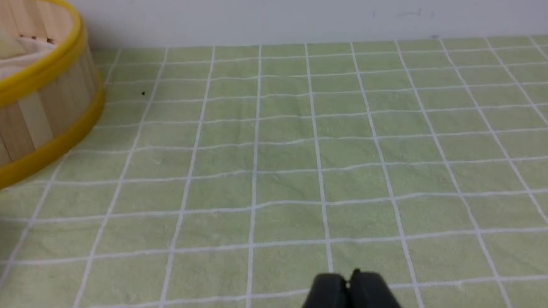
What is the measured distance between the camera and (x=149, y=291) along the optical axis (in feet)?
1.083

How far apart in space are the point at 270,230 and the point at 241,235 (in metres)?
0.019

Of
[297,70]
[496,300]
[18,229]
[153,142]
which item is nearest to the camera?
[496,300]

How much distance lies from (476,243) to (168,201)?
8.07 inches

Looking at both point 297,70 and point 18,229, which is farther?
point 297,70

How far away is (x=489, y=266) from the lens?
0.324 m

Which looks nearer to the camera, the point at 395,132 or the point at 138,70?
the point at 395,132

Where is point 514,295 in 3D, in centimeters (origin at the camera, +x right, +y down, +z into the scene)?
(13.3, 7.8, 30.4)

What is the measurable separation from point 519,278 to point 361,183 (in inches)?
4.96

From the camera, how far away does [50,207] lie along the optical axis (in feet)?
1.319

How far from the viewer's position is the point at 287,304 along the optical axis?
0.313 meters

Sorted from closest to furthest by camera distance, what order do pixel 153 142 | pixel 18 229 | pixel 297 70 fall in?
pixel 18 229, pixel 153 142, pixel 297 70

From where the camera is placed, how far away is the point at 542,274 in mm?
314

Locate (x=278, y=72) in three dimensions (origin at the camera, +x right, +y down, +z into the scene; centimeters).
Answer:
(0.4, -7.8, 55.5)

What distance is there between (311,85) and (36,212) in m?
0.253

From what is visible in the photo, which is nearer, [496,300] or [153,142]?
[496,300]

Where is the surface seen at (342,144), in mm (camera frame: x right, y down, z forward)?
(53, -7, 442)

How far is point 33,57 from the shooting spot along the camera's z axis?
53.5cm

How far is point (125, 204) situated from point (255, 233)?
9.7cm

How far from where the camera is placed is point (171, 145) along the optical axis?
0.459 metres

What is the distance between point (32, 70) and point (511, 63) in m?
0.417

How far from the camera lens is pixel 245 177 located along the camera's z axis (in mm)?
415

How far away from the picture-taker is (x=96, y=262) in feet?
1.157
